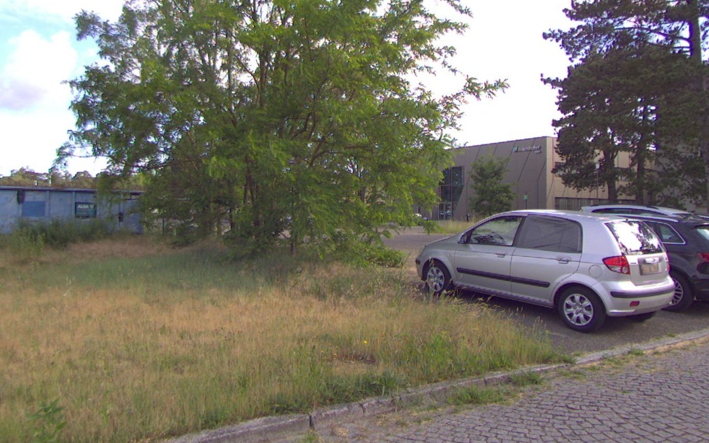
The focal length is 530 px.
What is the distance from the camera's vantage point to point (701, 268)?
27.9ft

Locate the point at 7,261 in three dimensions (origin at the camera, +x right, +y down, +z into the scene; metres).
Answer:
(-7.18, 0.81, 10.31)

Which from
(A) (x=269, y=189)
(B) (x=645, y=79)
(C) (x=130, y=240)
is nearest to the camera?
(A) (x=269, y=189)

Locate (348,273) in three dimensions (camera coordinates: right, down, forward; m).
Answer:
(-0.11, 0.83, 8.82)

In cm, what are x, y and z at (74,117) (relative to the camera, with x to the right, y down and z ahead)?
(-766, -273, 1365)

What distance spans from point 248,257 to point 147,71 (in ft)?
12.3

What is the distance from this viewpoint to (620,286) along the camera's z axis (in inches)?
270

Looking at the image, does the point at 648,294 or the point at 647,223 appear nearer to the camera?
the point at 648,294

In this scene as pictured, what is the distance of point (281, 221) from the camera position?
424 inches

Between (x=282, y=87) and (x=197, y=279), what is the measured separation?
4.28 m

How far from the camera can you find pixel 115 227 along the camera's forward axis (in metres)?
15.8

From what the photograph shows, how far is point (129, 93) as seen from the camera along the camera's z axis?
10202 mm

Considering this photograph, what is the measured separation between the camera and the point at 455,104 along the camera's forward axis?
11.4m

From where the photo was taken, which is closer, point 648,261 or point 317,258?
point 648,261

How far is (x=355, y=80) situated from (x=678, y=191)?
5228cm

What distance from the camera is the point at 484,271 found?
827 cm

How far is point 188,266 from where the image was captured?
9.77 metres

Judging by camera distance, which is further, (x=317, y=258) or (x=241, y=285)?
(x=317, y=258)

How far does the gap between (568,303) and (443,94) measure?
17.2ft

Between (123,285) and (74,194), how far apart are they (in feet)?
31.4

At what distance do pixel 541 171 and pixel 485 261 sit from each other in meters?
60.0

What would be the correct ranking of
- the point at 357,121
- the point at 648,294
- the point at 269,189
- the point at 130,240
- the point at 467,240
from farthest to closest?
the point at 130,240
the point at 269,189
the point at 357,121
the point at 467,240
the point at 648,294

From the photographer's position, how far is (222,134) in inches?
404
